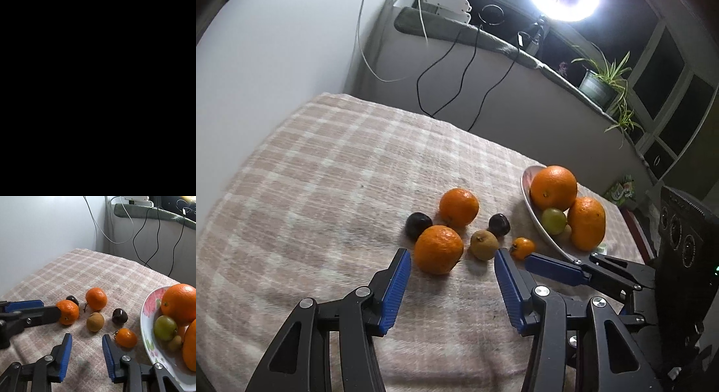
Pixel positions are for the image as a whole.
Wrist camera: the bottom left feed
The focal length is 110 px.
What's the minimum gripper opening that fits around the brown kiwi-like fruit at [95, 321]?

2.4 centimeters

Report the depth value at the small orange fruit at [125, 337].

13.1 centimeters

Using depth, how far is the green fruit at [165, 327] from the brown kiwi-like fruit at [95, 321]?

9.4 centimeters

